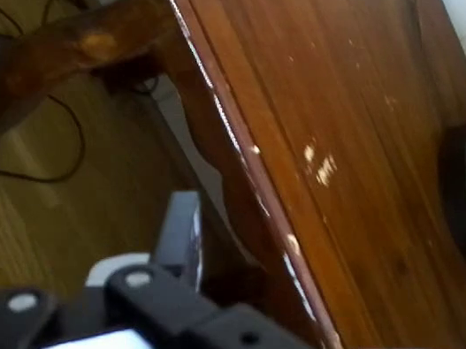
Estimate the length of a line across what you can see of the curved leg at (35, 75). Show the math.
Real size ≈ 4.6 cm
Opposite edges: (16, 41), (46, 94)
Size in pixels = √((46 − 16)² + (94 − 41)²) = 61 px
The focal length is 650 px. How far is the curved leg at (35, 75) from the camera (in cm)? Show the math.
Depth = focal length × real size ÷ size in pixels = 650 × 4.6 ÷ 61 = 49.0 cm
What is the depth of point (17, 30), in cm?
83.2
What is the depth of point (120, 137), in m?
0.895
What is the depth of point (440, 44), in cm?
63.5
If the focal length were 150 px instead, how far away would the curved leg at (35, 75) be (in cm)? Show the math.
Depth = focal length × real size ÷ size in pixels = 150 × 4.6 ÷ 61 = 11.3 cm
